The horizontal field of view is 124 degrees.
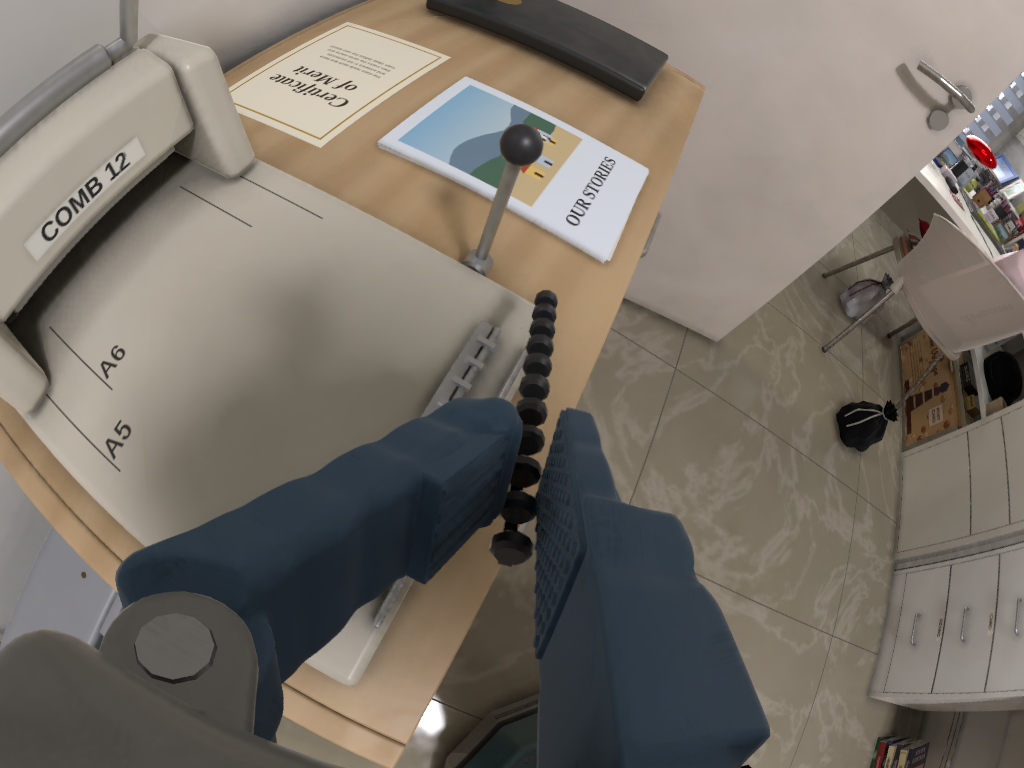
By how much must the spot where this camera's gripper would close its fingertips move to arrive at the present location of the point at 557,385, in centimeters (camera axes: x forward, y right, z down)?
(15.6, 1.9, -2.0)

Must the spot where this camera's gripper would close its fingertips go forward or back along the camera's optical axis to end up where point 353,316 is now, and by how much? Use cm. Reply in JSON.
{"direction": "forward", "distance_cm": 10.9}

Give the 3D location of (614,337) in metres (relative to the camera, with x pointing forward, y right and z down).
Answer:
(1.339, 0.297, -0.135)

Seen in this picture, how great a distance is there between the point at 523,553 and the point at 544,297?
14.3 cm

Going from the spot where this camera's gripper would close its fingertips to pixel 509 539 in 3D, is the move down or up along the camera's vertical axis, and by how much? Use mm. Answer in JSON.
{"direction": "down", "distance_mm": 20}

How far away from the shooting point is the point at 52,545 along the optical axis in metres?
0.303

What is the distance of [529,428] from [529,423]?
0.014 meters

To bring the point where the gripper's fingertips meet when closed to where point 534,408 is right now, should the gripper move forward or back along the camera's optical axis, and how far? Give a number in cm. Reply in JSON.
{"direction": "forward", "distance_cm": 2.1}

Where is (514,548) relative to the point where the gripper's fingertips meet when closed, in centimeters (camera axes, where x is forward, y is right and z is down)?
(-2.4, -1.0, 2.2)

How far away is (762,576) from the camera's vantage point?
1166 mm

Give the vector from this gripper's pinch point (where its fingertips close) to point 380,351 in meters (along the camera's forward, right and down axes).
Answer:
(0.106, -0.082, -0.039)

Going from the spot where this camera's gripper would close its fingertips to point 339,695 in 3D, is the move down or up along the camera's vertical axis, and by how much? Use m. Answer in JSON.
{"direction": "down", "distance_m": 0.140}

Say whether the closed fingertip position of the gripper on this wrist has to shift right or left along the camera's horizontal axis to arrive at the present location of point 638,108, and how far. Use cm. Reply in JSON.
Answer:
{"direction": "right", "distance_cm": 13.8}

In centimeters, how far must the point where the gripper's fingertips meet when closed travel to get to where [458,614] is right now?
13.9

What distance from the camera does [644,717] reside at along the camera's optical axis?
0.040 meters

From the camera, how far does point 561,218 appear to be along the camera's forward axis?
355 millimetres

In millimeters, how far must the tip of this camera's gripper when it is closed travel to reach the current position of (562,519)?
49

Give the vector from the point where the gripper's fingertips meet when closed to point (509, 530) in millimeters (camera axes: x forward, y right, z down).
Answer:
(-19, -11, 18)

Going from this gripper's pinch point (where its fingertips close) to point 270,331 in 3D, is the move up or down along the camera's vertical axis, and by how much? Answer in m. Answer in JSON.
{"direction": "up", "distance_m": 0.050}
